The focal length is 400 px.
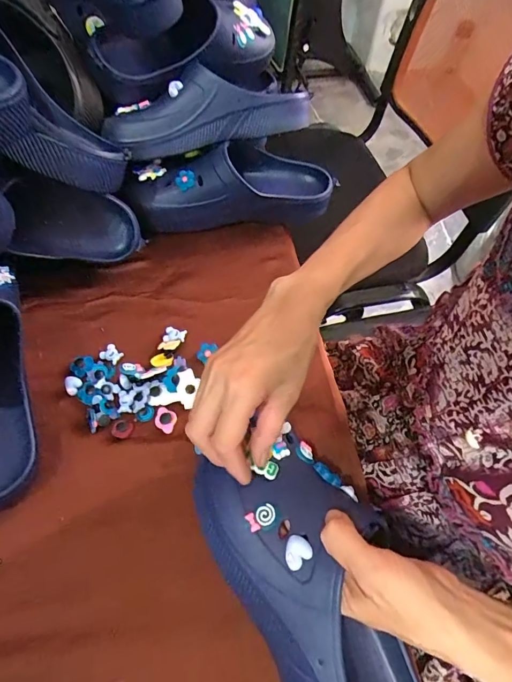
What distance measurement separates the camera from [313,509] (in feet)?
0.964

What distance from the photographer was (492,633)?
0.757ft

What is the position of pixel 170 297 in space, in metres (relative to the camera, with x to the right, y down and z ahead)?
(-0.107, -0.054, 0.504)

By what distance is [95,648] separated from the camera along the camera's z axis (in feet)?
1.084

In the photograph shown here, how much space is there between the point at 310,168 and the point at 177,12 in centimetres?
24.3

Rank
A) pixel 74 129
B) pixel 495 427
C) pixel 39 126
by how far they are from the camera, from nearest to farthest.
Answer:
pixel 495 427, pixel 39 126, pixel 74 129

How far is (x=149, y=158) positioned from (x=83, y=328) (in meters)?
0.227

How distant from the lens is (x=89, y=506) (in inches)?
14.96

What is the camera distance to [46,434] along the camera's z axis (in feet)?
1.353

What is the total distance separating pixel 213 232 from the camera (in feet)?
1.810

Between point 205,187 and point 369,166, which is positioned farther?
point 369,166

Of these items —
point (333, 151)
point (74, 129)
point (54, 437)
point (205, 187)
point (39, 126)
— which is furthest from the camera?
point (333, 151)

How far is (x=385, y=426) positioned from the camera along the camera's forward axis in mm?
434

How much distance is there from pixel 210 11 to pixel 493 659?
2.186ft

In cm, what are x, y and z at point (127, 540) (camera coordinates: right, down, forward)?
(-11.7, 18.3, 37.0)

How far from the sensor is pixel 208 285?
51.5cm

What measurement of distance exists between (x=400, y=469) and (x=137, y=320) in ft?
1.101

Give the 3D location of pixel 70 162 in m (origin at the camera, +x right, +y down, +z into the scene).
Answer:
(-0.181, -0.175, 0.395)

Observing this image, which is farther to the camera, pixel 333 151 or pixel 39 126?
pixel 333 151

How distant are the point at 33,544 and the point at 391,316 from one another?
629mm

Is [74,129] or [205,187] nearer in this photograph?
[74,129]

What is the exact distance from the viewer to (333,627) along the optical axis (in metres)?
0.246

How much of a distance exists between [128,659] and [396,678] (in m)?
0.207
